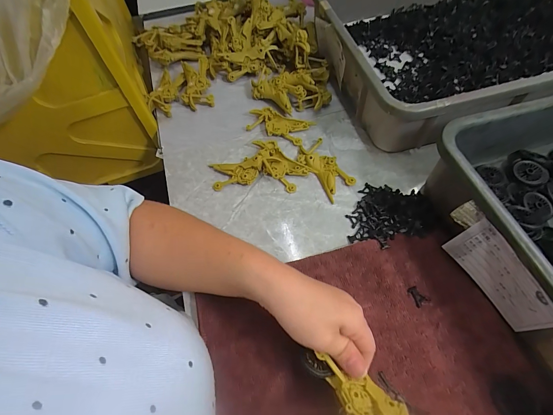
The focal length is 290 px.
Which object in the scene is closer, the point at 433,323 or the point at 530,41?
the point at 433,323

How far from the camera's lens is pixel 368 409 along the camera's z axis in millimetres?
238

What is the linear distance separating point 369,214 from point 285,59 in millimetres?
325

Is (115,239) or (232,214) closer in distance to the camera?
(115,239)

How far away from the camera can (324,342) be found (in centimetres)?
23.6

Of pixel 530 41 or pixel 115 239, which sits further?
pixel 530 41

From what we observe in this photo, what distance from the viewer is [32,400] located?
0.150 metres

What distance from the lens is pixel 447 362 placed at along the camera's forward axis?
0.970 feet

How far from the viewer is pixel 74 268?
21.7 cm

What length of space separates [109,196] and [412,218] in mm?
353

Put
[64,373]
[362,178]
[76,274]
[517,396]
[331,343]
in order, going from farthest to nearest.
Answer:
[362,178], [517,396], [331,343], [76,274], [64,373]

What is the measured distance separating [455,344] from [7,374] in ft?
1.186

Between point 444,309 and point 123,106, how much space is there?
509 mm

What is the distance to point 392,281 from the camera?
335 millimetres

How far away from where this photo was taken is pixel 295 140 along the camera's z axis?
45.2 centimetres

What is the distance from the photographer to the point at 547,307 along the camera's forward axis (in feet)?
0.844

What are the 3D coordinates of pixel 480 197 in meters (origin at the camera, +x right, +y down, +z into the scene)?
(0.198, -0.010, 0.285)

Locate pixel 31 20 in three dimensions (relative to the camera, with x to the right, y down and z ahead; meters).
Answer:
(-0.250, -0.190, 0.299)

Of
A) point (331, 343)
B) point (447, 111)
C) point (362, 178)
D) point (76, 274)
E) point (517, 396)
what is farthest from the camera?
point (362, 178)

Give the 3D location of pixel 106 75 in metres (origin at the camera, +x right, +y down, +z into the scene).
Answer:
(-0.232, -0.181, 0.402)

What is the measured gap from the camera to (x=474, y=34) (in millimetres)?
534

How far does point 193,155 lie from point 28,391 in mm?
354

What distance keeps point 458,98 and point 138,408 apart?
1.430 feet
